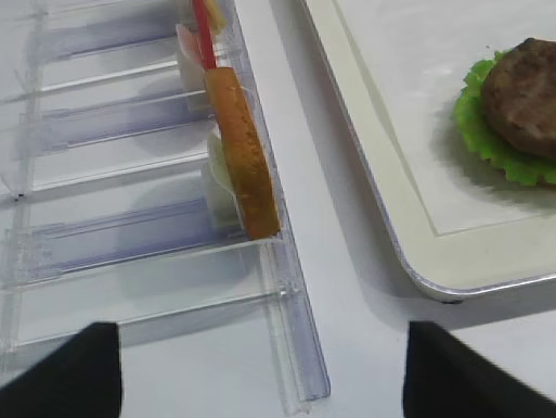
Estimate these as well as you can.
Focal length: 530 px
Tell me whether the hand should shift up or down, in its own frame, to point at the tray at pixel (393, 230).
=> Down.
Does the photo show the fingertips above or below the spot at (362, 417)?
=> Above.
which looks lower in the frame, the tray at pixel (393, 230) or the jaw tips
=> The jaw tips.
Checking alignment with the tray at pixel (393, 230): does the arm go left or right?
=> Right.
